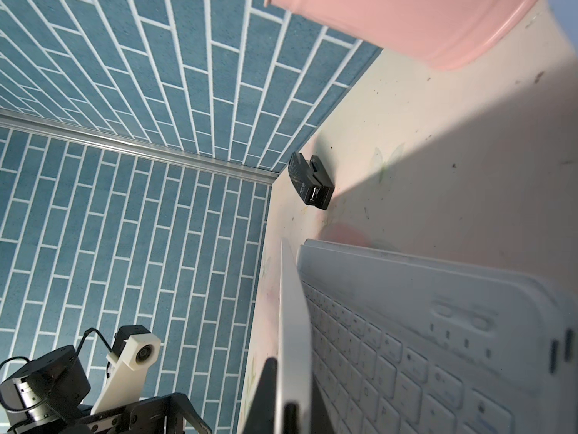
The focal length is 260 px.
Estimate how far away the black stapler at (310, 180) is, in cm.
31.9
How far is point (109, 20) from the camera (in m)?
0.308
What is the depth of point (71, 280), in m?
0.632
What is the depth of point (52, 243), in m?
0.631
